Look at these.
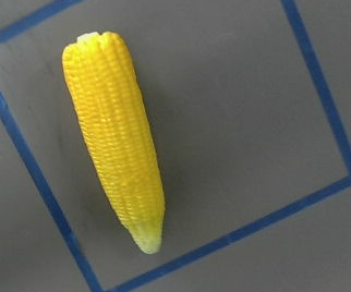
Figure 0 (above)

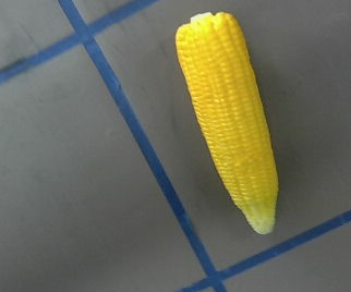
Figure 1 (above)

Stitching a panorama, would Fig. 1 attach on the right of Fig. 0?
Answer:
no
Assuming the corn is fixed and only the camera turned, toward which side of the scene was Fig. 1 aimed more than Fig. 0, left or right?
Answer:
left
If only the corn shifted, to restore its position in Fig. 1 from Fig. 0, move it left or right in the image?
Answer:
right
